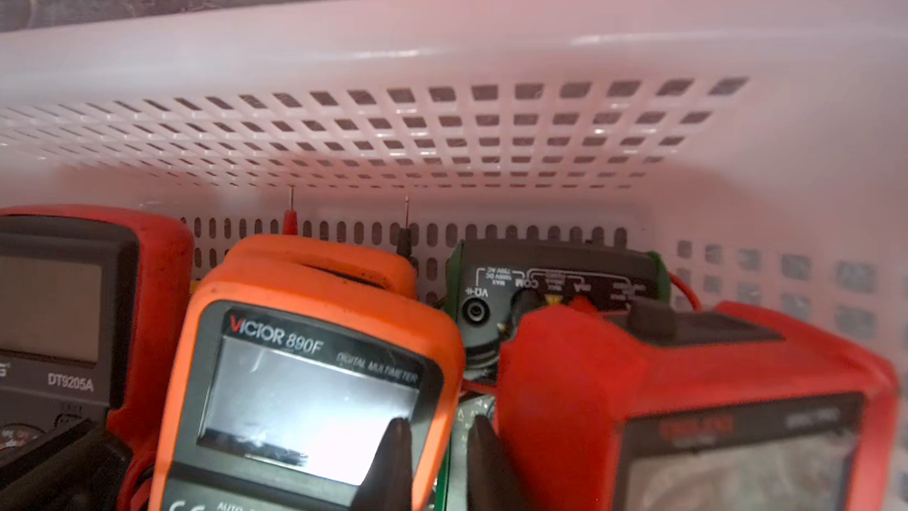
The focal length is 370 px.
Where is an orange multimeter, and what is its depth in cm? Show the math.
Location: (311, 354)
Edge pixels: (169, 389), (447, 437)
Size in pixels = sqrt((447 - 169)**2 + (437 - 389)**2) = 282 px
Physical size ~ 7.9 cm
Distance = focal length * physical size / size in pixels = 370 * 7.9 / 282 = 10.4 cm
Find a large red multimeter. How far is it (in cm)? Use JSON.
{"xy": [71, 279], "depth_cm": 14.0}
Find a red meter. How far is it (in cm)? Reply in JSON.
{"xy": [697, 436], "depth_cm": 6.1}
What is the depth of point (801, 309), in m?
0.11
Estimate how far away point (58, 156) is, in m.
0.16
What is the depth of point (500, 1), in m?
0.07
